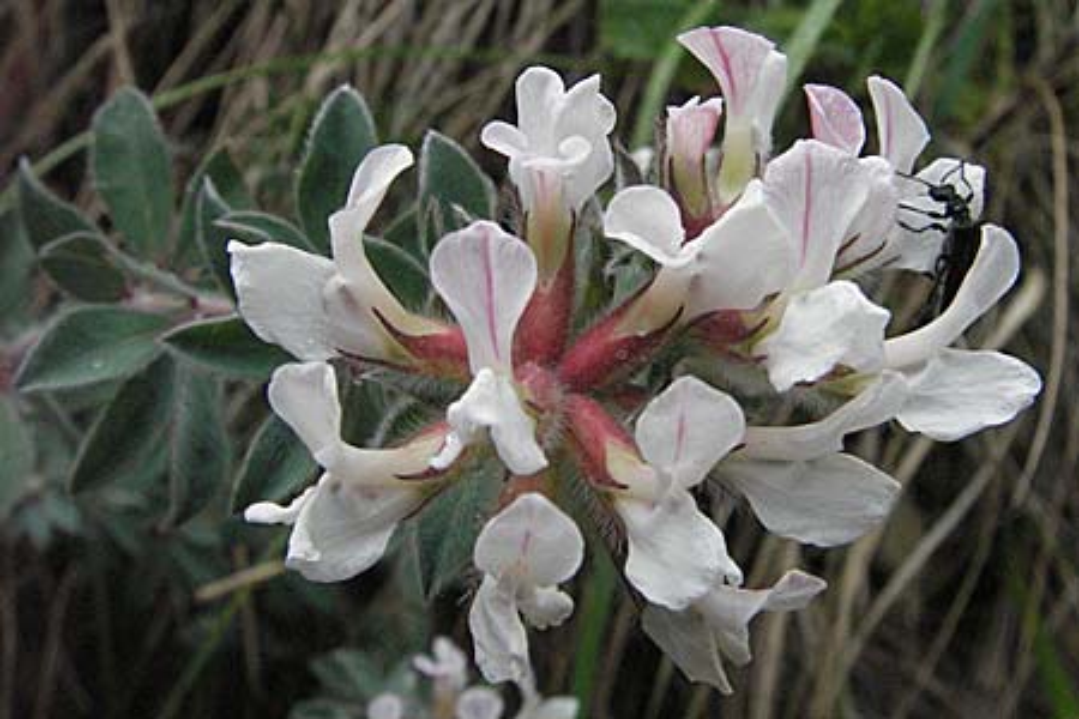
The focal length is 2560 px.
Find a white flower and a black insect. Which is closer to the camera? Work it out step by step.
White flower: pixel (487, 329), depth ≈ 14.1 cm
Black insect: pixel (953, 233), depth ≈ 16.1 cm
Comparison: 14.1 < 16.1
Closer: white flower
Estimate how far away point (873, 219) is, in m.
0.149
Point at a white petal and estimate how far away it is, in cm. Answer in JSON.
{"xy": [814, 497], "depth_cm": 14.5}
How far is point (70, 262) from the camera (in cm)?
20.7
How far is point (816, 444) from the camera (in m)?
0.143
